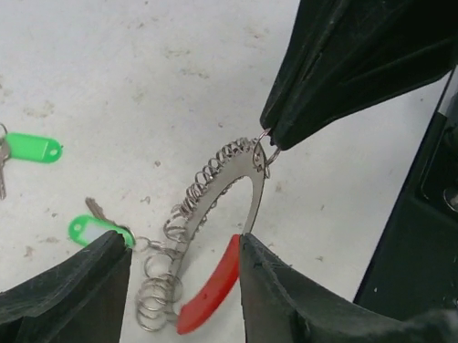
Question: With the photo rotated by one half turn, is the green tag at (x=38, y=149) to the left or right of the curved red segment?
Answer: right

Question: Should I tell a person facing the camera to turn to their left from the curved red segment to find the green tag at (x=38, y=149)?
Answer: no

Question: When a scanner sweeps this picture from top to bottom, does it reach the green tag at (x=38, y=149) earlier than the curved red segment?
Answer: yes

